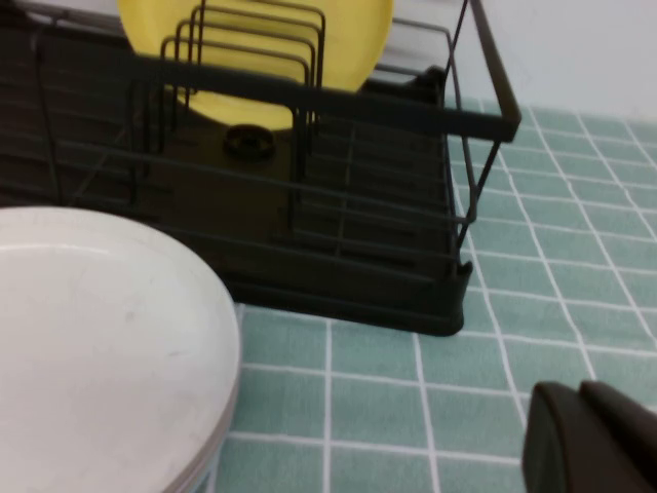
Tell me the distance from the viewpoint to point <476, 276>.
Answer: ~15.6 in
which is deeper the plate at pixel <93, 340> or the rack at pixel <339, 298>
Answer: the rack
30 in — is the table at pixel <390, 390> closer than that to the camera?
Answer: yes
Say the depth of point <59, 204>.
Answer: ~13.8 in
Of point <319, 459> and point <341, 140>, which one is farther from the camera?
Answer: point <341, 140>
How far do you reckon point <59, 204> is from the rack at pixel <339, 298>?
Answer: ~6.5 in
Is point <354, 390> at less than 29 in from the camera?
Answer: yes
